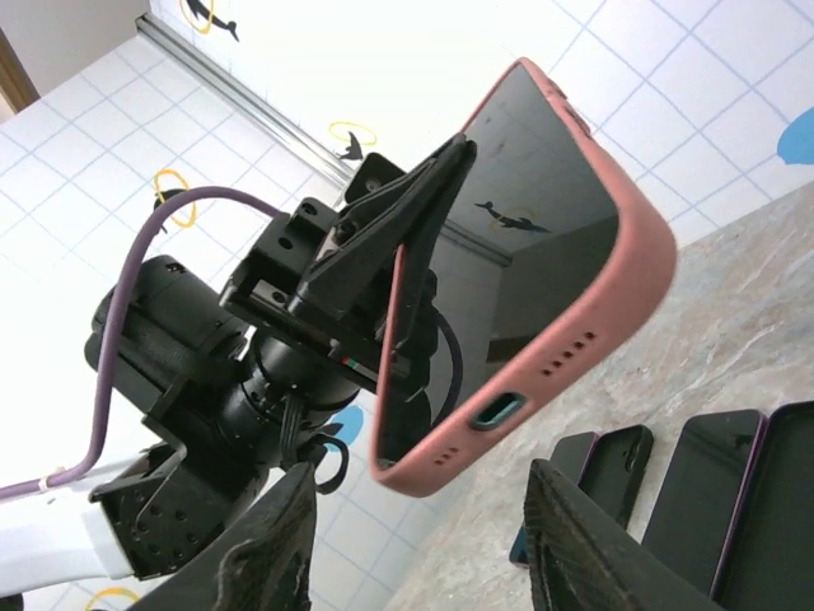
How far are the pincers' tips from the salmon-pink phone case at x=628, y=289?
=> My estimate: 5.3 centimeters.
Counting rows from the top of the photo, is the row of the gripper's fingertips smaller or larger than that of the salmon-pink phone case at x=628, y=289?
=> The row number is larger for the gripper's fingertips.
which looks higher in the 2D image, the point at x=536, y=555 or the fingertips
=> The fingertips are higher in the 2D image.
